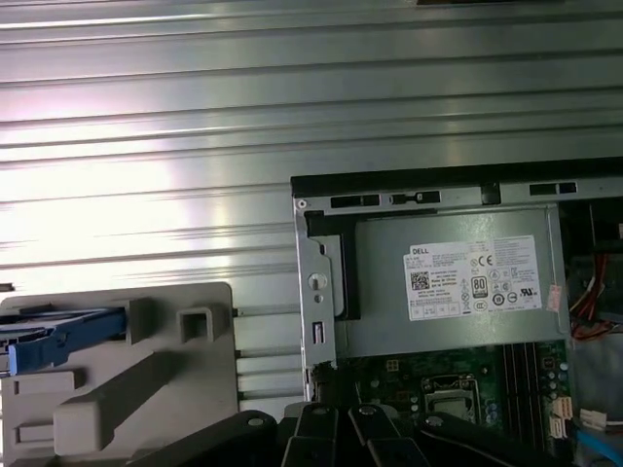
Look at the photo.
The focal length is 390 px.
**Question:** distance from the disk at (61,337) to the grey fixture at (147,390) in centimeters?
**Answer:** ~9.7 cm.

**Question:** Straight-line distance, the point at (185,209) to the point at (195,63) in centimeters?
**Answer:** ~14.8 cm.

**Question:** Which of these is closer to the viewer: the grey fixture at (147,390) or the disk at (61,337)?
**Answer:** The disk.

